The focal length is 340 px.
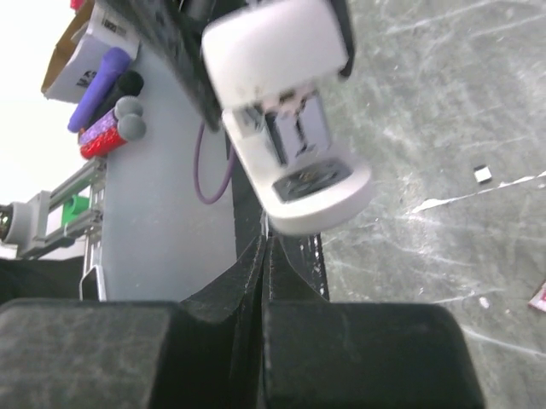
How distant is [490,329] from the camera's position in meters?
0.247

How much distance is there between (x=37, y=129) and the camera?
3.592 feet

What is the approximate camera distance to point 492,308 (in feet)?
0.816

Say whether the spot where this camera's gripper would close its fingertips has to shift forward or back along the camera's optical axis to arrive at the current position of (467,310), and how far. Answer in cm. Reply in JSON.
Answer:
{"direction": "forward", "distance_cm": 11.0}

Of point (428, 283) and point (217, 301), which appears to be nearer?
point (217, 301)

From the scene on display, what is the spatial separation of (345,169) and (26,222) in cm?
101.1

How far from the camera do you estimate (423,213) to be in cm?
29.5

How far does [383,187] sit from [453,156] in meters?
0.066

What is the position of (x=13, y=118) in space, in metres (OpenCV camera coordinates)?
(-0.851, -0.269, 1.061)

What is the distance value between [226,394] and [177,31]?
0.072m

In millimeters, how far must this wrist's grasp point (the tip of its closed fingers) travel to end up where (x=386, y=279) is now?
192

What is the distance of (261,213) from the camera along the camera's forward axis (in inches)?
16.09

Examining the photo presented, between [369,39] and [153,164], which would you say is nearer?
[369,39]

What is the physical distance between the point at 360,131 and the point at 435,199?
0.107m

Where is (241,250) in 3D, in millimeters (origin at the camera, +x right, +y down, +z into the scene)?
(-48, 60, 419)

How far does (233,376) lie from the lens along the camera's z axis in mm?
60

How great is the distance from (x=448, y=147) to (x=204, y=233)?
12.78 inches

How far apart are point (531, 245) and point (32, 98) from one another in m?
1.374

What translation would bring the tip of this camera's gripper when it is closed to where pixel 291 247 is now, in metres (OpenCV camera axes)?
(0.019, 0.031, 0.225)

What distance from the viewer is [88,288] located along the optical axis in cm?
65.6

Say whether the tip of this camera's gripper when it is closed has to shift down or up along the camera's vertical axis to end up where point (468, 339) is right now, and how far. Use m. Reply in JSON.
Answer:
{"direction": "down", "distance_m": 0.086}

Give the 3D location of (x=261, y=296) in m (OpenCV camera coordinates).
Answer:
(-0.004, 0.023, 0.083)

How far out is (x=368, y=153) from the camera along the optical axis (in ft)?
1.117

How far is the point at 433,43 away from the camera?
32.0 centimetres

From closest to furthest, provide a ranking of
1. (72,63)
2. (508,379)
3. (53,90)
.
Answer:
(508,379) < (72,63) < (53,90)

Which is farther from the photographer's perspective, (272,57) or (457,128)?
(457,128)

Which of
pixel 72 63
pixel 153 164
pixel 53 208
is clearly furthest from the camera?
pixel 53 208
